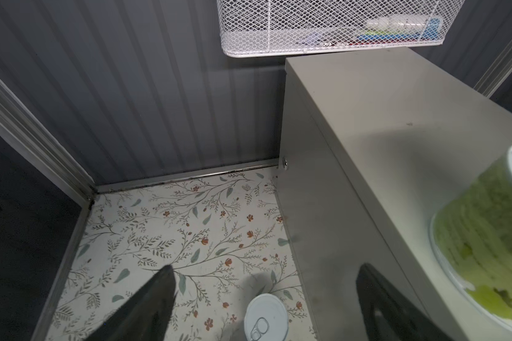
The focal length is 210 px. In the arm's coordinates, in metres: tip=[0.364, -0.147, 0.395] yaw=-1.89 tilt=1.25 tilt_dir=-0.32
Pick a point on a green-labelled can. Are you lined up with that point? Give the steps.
Green-labelled can: at (496, 230)
Where the gripper would land if lowered vertically: (264, 296)
Error right in the image ≈ 0.110 m
Error up in the image ≈ 0.015 m
Image right, in the arm's axes = (cos(yaw), sin(yaw)) = (cos(-1.89), sin(-1.89)) = (-0.314, -0.949)
Image up, in the arm's axes = (-sin(yaw), cos(yaw)) = (0.949, -0.314)
Move = error right · image right + error up · image up = 0.110 · (-0.314, -0.949) + 0.015 · (0.949, -0.314) = (-0.020, -0.109) m
Target = tip + move = (0.364, -0.147) + (-0.020, -0.109) = (0.344, -0.256) m
Distance to move = √((-0.020)² + (-0.109)²) = 0.111 m
Lined up (within 0.02 m)? 0.111 ≥ 0.02, so no
